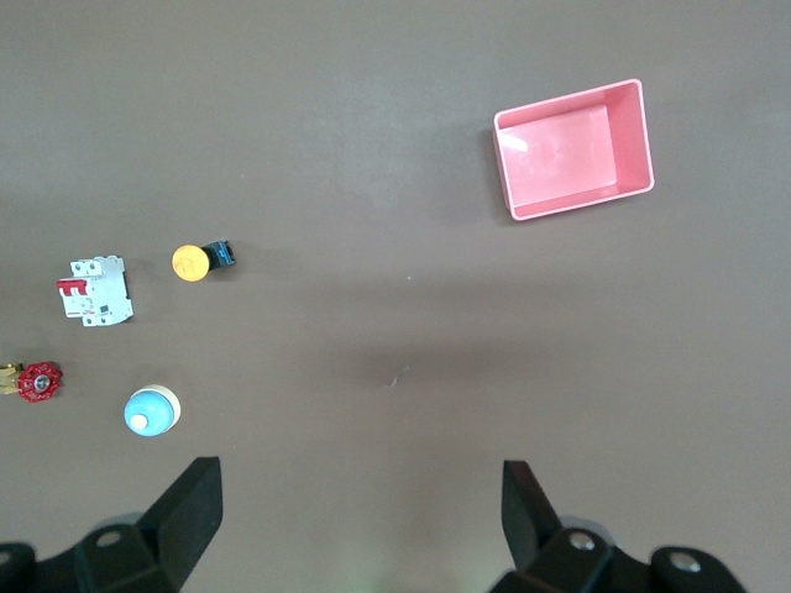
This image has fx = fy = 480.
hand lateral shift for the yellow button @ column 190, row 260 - 20.6 cm left
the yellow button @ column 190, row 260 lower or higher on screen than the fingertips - higher
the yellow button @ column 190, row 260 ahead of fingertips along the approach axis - 35.3 cm
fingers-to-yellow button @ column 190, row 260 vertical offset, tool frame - 6.0 cm up
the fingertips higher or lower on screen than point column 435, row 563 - higher
